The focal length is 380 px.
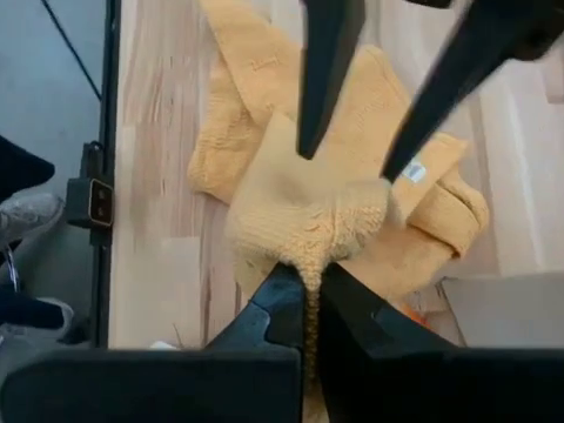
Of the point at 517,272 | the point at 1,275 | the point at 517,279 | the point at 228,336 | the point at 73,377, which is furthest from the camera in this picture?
the point at 1,275

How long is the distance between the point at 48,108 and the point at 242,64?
3.368 feet

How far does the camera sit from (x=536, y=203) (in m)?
0.414

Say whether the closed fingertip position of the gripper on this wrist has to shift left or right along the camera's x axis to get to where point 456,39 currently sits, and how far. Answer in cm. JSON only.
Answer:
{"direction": "right", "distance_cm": 4.7}

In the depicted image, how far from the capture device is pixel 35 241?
1.089m

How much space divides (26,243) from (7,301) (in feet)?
1.488

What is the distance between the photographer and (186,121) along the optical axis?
43.4 cm

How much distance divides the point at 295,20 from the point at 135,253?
0.328m

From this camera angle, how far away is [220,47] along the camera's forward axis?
0.425 m

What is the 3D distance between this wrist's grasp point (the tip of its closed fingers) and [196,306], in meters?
0.315

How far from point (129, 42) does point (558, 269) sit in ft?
1.784

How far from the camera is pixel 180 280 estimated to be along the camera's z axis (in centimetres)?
40.3

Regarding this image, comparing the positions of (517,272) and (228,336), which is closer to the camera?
(228,336)

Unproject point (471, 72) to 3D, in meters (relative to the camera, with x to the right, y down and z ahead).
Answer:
(0.058, -0.042, 0.117)

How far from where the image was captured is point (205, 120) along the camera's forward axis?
435 mm

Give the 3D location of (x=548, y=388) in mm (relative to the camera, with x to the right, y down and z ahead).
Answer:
(24, 16, 35)

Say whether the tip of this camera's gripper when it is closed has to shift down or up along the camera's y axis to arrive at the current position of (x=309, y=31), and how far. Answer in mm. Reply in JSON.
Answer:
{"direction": "up", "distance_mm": 80}

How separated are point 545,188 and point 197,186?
1.238 ft

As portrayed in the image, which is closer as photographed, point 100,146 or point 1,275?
point 100,146

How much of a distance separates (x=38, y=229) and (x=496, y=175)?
1.028 meters

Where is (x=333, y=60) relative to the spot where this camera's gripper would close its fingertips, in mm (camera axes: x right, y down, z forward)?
(11, -69, 19)

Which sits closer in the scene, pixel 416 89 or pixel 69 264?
pixel 416 89

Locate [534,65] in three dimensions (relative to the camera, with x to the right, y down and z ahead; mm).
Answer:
(288, -168, 443)

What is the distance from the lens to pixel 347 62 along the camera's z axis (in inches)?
5.60

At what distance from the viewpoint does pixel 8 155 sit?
2.329 ft

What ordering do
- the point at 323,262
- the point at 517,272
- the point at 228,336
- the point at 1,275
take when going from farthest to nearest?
1. the point at 1,275
2. the point at 517,272
3. the point at 323,262
4. the point at 228,336

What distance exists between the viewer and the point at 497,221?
1.351 feet
